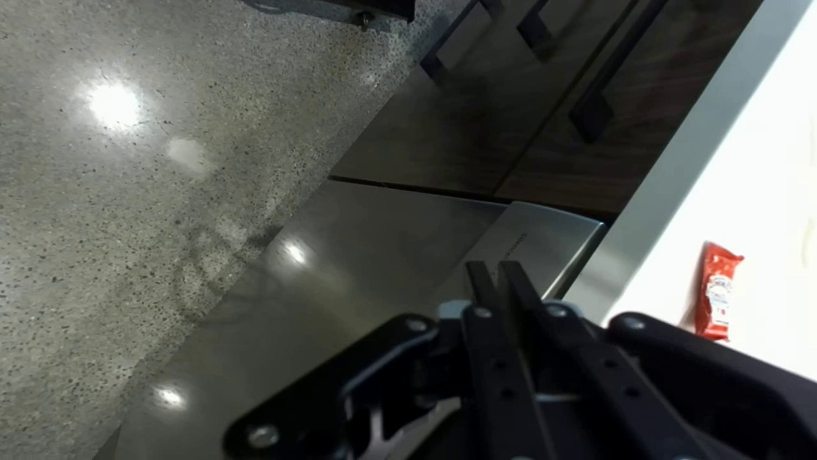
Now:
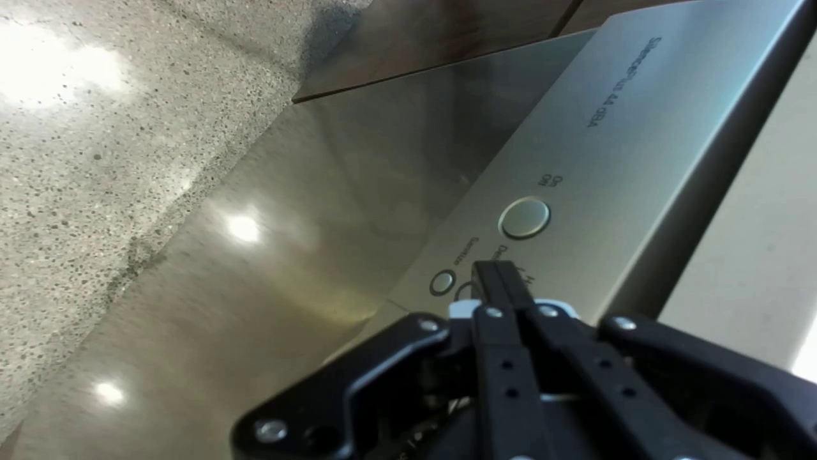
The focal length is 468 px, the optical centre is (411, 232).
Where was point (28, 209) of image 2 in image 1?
[126, 264]
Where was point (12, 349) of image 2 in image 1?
[110, 371]
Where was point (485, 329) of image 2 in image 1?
on the gripper
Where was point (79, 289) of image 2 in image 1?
[160, 324]
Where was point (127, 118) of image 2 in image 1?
[200, 191]
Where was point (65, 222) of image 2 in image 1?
[152, 273]
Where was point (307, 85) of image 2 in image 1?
[343, 161]
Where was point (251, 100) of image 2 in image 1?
[297, 171]
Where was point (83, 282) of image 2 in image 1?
[163, 319]
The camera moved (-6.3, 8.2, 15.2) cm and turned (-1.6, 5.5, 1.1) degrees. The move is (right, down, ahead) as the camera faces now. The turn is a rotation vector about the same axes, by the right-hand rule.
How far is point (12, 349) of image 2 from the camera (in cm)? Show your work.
Same point in image 1: (110, 371)
Lens distortion: small
Corrected for the turn = (110, 371) rotated by (1.6, -5.5, -1.1) degrees = (48, 373)
Disparity in x = 48 - 12 = 36 px
Pixels from centre = 48 - 411 = -363 px
Depth = (focal length * move right - pixels from centre * move ahead) / disparity = (468 * (-6.3) - (-363) * 15.2) / 36 = (-2948.4 - (-5517.6)) / 36 = 2569.2 / 36 = 71.4 cm
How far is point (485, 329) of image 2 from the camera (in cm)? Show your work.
Same point in image 1: it moves with the camera, so can't triangulate
Depth by eye ≈ 11.8 cm
